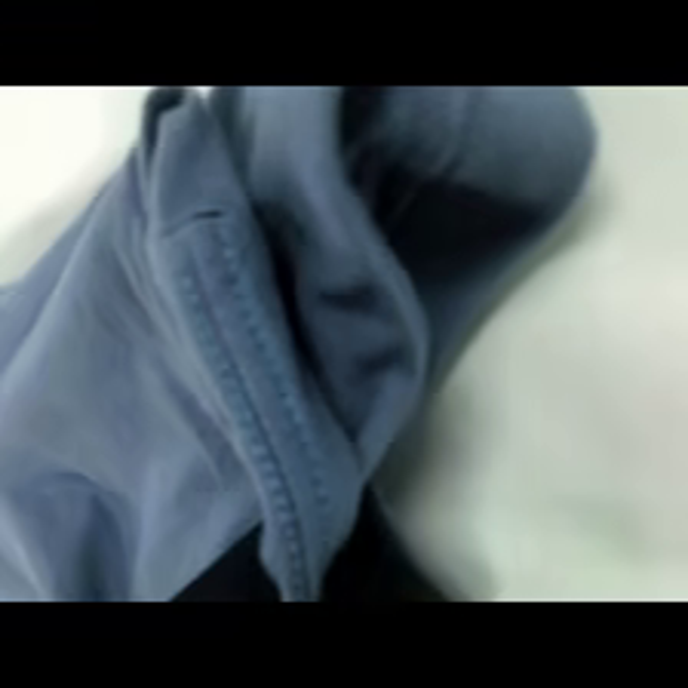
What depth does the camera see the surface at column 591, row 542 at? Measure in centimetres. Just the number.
14.2

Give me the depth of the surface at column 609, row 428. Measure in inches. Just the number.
5.2

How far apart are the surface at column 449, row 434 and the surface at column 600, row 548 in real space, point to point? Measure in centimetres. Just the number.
3.8

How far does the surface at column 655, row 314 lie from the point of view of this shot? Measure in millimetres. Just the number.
125

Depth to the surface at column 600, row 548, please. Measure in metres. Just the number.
0.141

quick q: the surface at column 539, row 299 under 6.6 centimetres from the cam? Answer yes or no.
no

